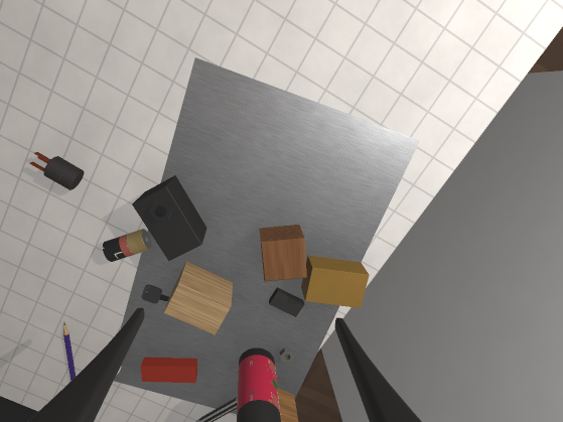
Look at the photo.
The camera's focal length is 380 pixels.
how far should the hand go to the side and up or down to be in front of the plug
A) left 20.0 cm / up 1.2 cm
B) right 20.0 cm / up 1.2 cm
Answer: A) left 20.0 cm / up 1.2 cm
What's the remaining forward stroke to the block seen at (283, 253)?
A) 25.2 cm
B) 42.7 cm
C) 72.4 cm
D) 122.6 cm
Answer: A) 25.2 cm
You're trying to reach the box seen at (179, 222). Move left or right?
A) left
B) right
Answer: A) left
